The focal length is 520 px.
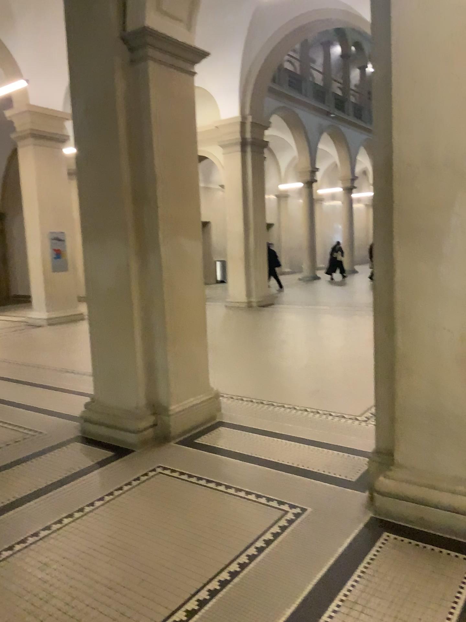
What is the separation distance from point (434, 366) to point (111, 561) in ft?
6.38

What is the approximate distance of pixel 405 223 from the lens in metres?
2.85

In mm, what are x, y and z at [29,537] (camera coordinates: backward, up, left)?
(-2873, -1291, 1126)

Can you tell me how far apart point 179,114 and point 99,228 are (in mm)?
1130

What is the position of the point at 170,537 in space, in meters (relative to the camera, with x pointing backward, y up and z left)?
(-2.82, -1.27, 0.34)

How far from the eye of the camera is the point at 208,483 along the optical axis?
135 inches

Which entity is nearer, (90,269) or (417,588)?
(417,588)

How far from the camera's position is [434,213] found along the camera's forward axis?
2.66 meters

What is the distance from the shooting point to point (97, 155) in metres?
4.20

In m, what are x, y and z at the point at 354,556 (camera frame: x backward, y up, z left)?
(-2.59, -1.26, -0.61)

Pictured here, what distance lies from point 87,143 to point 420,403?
317 cm

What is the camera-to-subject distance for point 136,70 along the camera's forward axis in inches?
156

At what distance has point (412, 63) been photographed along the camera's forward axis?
8.82ft

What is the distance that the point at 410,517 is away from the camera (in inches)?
113

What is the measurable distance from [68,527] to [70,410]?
77.7 inches

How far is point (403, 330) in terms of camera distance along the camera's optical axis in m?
2.92

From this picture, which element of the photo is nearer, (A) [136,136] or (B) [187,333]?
(A) [136,136]

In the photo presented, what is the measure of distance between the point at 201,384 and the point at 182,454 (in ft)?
2.78

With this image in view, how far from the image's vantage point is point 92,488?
11.2 feet

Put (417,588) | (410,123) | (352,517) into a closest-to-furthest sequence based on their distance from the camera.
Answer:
1. (417,588)
2. (410,123)
3. (352,517)

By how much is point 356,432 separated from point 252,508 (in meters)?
1.46

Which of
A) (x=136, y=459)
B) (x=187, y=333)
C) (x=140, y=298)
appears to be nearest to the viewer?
(x=136, y=459)

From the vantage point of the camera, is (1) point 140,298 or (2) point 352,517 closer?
(2) point 352,517
